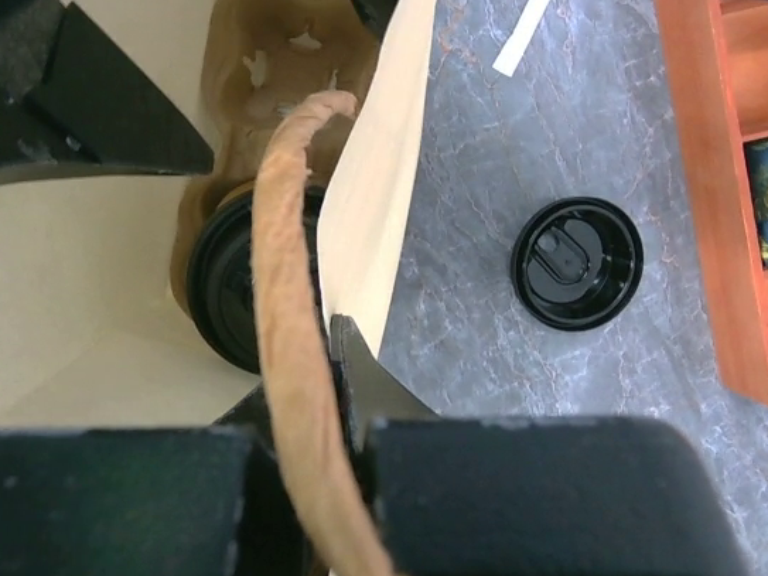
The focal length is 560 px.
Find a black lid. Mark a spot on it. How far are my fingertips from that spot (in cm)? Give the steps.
Where the fingertips would meet: at (332, 327), depth: about 14.9 cm
Black lid: at (576, 252), depth: about 37.8 cm
Forward = object depth - fingertip depth = 37.8 - 14.9 = 22.9 cm
Right of the fingertips: about 16.4 cm
Down from the fingertips: about -1.9 cm
Straight-line distance = sqrt(forward^2 + right^2 + down^2) = sqrt(22.9^2 + 16.4^2 + (-1.9)^2) = 28.2 cm
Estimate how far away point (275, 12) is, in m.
0.324
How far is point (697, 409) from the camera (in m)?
0.397
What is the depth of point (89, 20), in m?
0.153
